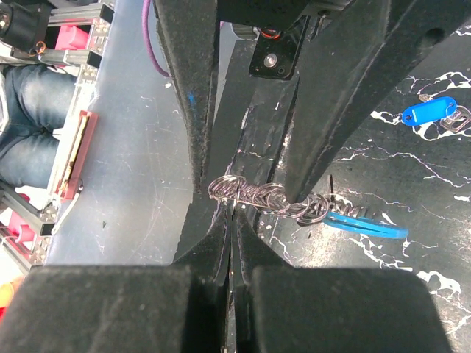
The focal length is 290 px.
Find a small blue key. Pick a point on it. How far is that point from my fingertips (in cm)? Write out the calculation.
Where the fingertips would meet: pixel (232, 217), depth: about 14.9 cm
Small blue key: pixel (440, 108), depth: about 29.7 cm
Forward = object depth - fingertip depth = 29.7 - 14.9 = 14.8 cm
Right of the fingertips: about 21.4 cm
Down from the fingertips: about -9.4 cm
Total distance = sqrt(forward^2 + right^2 + down^2) = sqrt(14.8^2 + 21.4^2 + (-9.4)^2) = 27.7 cm
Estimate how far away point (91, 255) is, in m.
0.59
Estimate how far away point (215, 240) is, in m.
0.10
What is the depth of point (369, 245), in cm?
32.2
